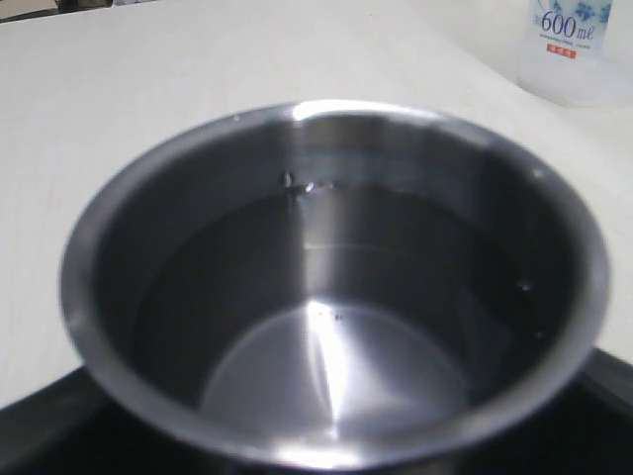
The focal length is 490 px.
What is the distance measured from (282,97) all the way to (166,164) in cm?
20.4

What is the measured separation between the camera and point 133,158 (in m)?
0.24

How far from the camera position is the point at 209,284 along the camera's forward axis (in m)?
0.11

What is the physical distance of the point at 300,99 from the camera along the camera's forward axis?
0.29m

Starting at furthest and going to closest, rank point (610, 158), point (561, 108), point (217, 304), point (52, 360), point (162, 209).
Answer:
point (561, 108) > point (610, 158) > point (52, 360) > point (217, 304) > point (162, 209)

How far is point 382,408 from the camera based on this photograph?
119mm

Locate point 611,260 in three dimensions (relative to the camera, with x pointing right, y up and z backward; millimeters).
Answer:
(105, -15, -174)

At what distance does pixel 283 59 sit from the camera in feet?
1.09

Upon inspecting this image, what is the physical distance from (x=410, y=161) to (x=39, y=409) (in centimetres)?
7.9

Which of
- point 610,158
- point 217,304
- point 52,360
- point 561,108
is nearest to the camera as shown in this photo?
point 217,304

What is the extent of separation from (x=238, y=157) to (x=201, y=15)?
0.36 m

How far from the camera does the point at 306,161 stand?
111 millimetres

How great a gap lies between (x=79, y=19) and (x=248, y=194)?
394 mm

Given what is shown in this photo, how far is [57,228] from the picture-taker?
202mm

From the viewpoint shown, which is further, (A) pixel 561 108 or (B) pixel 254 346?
(A) pixel 561 108

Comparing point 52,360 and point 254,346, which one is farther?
point 52,360

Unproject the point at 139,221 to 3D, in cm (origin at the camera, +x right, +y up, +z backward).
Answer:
(-3.2, -0.1, -8.9)

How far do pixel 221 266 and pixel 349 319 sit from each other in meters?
0.04

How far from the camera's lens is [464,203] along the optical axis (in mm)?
102

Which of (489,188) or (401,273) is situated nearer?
(489,188)

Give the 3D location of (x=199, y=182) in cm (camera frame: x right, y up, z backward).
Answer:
(-2.4, 0.7, -10.1)

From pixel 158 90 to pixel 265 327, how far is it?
0.22 meters

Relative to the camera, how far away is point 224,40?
0.37 m
